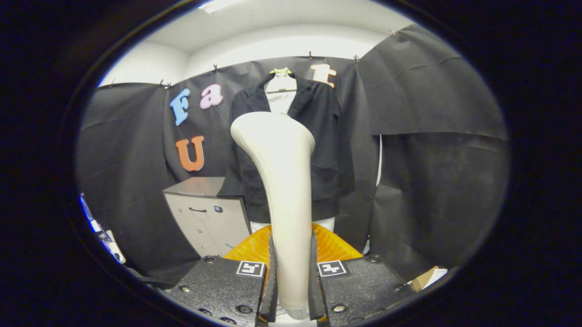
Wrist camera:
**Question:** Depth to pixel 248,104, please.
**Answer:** 487 mm

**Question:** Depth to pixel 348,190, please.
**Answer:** 569 mm

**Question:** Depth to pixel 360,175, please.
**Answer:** 955 mm

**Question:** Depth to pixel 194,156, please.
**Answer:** 962 mm

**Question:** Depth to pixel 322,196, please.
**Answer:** 482 mm

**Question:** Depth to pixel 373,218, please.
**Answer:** 882 mm

